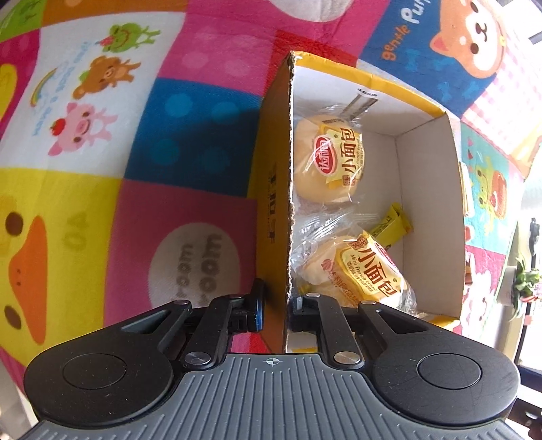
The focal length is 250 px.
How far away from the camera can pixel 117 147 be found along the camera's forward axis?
17.1 cm

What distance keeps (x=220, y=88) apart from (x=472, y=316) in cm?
44.4

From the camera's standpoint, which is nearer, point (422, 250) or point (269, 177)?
point (269, 177)

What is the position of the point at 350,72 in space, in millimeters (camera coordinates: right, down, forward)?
(52, -102, 143)

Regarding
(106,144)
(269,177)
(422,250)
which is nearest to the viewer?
(269,177)

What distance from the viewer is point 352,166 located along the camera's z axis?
0.173 meters

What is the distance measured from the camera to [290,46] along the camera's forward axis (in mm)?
222

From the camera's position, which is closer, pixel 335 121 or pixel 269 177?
pixel 269 177

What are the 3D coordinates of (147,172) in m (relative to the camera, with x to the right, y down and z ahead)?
(-0.096, -0.039, 0.177)

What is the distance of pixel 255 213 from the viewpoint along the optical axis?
198 millimetres

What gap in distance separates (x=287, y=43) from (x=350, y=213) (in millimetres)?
190

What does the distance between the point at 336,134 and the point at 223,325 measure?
15.0 centimetres

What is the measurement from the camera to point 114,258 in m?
0.164

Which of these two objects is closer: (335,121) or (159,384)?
(159,384)

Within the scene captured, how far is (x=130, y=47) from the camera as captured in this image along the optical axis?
181 mm

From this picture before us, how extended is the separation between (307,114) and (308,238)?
3.81 inches

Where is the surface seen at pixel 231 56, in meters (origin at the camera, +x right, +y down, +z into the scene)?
(-0.039, -0.161, 0.204)

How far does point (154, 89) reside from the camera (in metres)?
0.182

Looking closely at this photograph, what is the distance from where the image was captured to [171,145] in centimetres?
18.4

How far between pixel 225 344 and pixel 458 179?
8.09 inches

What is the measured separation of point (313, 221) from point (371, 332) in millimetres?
117

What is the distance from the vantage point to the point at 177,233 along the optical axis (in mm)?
180

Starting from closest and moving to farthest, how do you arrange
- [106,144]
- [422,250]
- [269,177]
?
[269,177] < [106,144] < [422,250]
